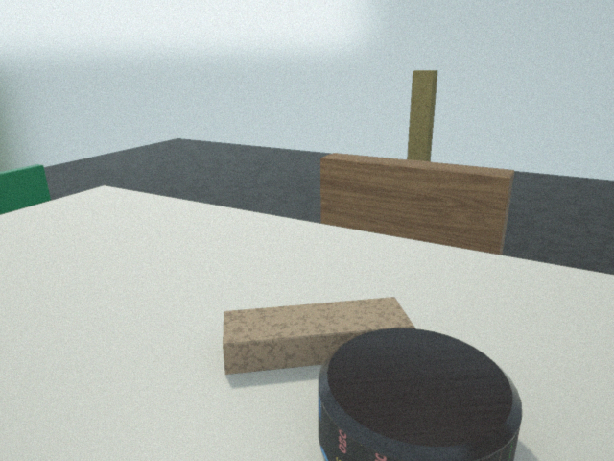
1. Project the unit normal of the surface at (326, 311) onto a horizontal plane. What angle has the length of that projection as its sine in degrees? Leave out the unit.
0
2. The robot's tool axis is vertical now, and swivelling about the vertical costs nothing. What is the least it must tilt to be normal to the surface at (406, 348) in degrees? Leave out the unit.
0
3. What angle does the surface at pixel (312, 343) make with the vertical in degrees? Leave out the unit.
0
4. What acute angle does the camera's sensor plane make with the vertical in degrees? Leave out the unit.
21
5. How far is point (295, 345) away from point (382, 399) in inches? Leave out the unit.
3.1
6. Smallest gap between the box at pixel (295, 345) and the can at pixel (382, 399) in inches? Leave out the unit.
0.7
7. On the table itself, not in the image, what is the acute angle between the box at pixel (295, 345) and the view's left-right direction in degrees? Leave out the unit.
9
